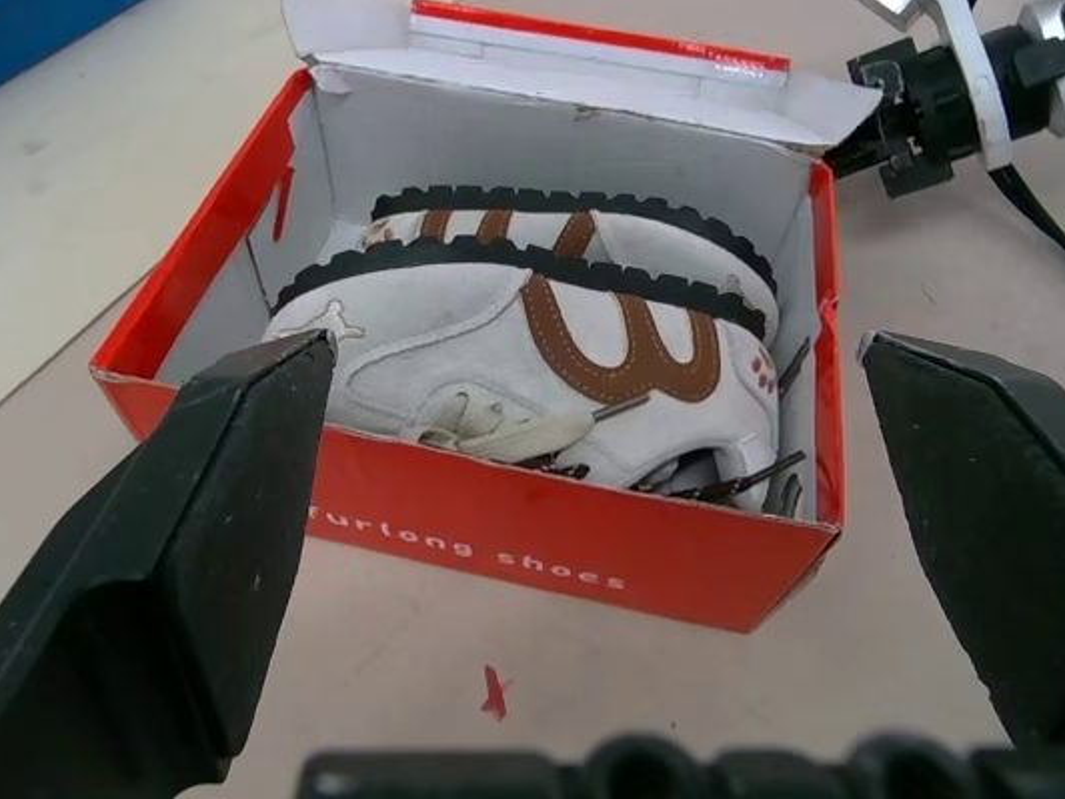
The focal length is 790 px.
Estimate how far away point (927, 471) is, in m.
0.087
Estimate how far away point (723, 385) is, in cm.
22.6
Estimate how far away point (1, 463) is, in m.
0.273
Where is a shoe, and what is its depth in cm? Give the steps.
Location: (631, 233)
Edges: (400, 194), (775, 287)
Apparent size = √((775 − 400)² + (287 − 194)²) = 386 px
Physical size ≈ 13.6 cm
Depth = focal length × physical size ÷ apparent size = 790 × 13.6 ÷ 386 = 27.8 cm
